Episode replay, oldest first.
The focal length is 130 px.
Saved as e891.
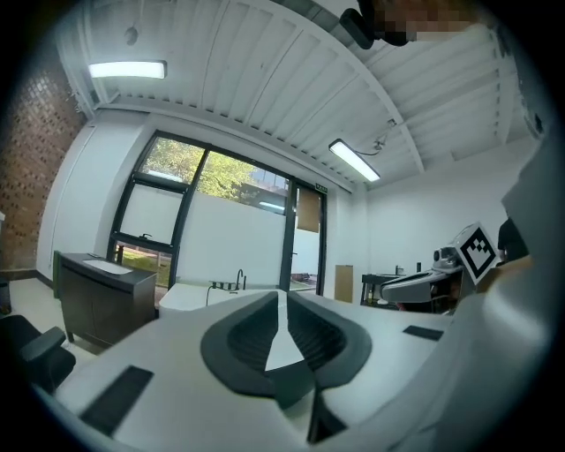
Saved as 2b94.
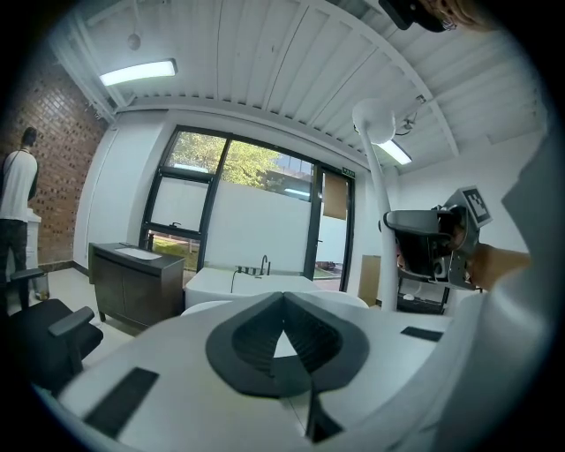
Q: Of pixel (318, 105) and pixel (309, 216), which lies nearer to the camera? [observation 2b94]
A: Pixel (318, 105) is closer.
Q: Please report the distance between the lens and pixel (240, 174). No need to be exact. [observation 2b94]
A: Looks like 9 ft.
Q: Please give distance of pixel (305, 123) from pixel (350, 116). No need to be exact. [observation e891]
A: Roughly 3 ft in a straight line.
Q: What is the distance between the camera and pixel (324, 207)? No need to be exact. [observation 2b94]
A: I'd estimate 11 ft.
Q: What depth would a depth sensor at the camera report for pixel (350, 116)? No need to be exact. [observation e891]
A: I'd say 7 ft.
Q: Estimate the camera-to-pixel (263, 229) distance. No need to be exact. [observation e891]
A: Roughly 10 ft from the viewpoint.
